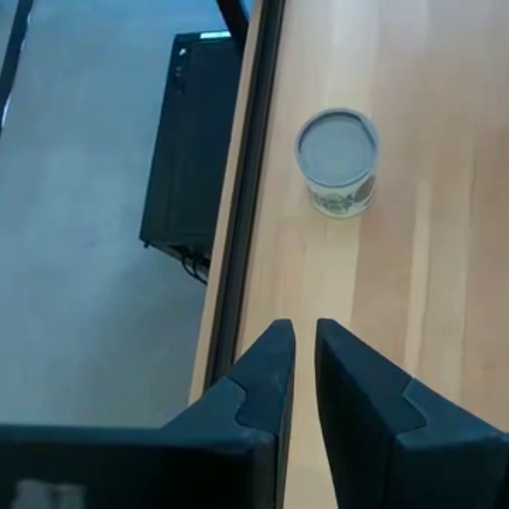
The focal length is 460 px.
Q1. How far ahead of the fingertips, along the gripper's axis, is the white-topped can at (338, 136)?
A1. 0.273 meters in the pointing direction.

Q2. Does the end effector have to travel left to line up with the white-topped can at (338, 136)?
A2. no

